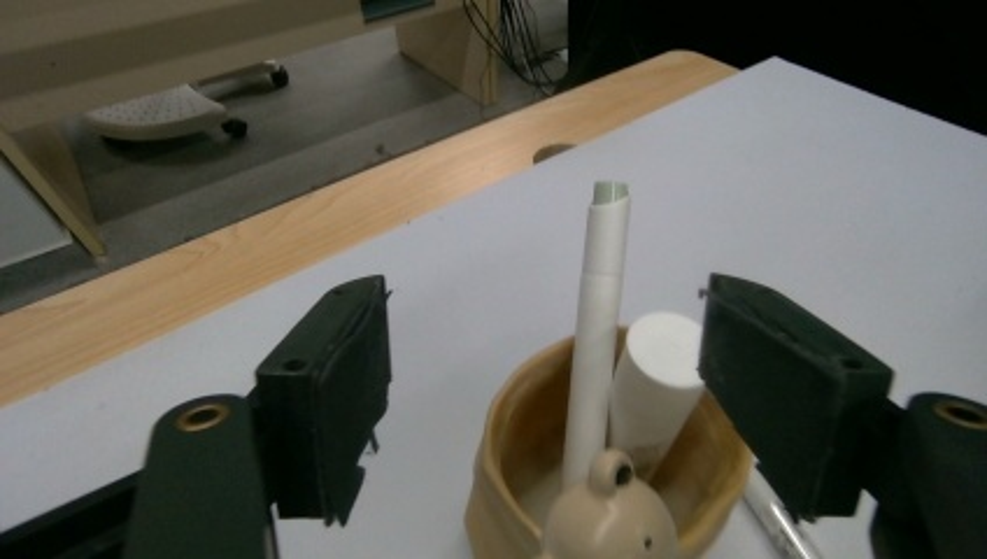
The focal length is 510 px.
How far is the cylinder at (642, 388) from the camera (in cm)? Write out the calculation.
True size ≈ 2.2 cm
Opposite edges: (613, 379), (695, 406)
Size in pixels = √((695 − 613)² + (406 − 379)²) = 86 px
Depth = focal length × true size ÷ size in pixels = 510 × 2.2 ÷ 86 = 13.0 cm
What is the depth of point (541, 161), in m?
0.366
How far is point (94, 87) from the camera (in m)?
1.030
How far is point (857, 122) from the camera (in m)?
0.397
